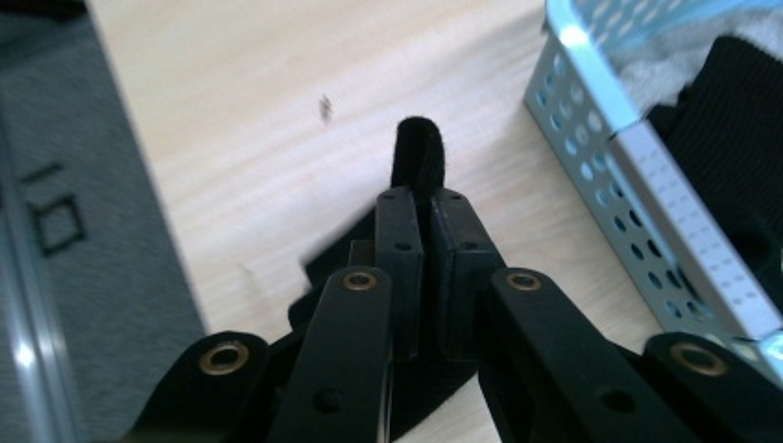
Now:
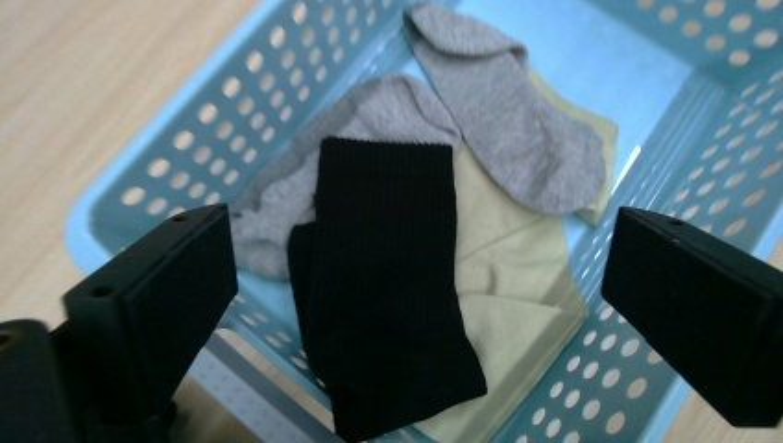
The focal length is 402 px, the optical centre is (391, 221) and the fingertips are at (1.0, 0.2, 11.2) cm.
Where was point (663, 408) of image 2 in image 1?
out of view
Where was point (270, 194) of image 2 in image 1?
[636, 69]
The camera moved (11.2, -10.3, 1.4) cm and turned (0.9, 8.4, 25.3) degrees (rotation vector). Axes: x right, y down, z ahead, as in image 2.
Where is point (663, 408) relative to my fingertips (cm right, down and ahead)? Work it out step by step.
In image 1: out of view, so can't triangulate
Estimated depth ≈ 13.1 cm
Right of the camera ≈ 9.0 cm
Down from the camera ≈ 6.2 cm
From the fingertips = (right, down, depth) - fingertips = (9.0, 6.2, 13.1) - (1.0, 0.2, 11.2) = (8.0, 6.0, 1.9) cm
If I closed now, would that point be between the fingertips? no
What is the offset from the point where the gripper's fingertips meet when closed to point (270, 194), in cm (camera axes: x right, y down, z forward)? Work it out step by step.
In image 1: (636, 69)
Lens distortion: small
Without the rotation = (636, 69) rotated by (-0.9, -8.4, -25.3) degrees = (483, 13)
Disparity in x = 483 - 270 = 213 px
Pixels from centre = 483 - 391 = 92 px
Depth = (focal length · move right - pixels from centre · move ahead) / disparity = (402 · 11.2 - 92 · 1.4) / 213 = (4502.4 - 128.8) / 213 = 4373.6 / 213 = 20.5 cm
Right of the camera = (x - centre x) · depth / focal length = (270 - 391) · 20.5 / 402 = -6.2 cm
Down from the camera = (y - centre y) · depth / focal length = (194 - 221) · 20.5 / 402 = -1.4 cm
From the fingertips = (right, down, depth) - fingertips = (-6.2, -1.4, 20.5) - (1.0, 0.2, 11.2) = (-7.2, -1.6, 9.3) cm
If I closed now, would that point be between the fingertips? no
